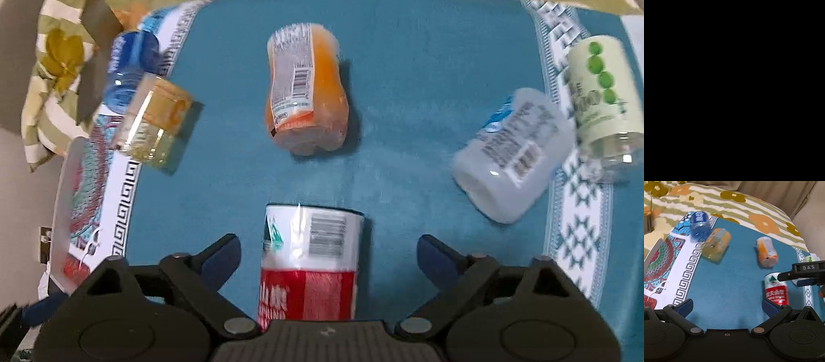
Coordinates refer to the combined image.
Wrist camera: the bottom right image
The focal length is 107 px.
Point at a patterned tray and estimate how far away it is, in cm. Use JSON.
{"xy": [658, 269], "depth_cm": 23.5}
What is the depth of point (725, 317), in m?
0.234
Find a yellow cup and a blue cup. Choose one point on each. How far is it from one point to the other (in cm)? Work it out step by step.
Yellow cup: at (716, 244), depth ≈ 24.6 cm
Blue cup: at (700, 224), depth ≈ 26.6 cm
Offset in the image plane ≈ 8.4 cm
Depth offset = 26.6 - 24.6 = 2.0 cm
Total distance = sqrt(offset in the image plane^2 + depth offset^2) = sqrt(8.4^2 + 2.0^2) = 8.6 cm
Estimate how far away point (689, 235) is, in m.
0.309
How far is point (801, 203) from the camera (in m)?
0.896
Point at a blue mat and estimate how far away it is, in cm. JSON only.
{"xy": [726, 279], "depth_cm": 27.7}
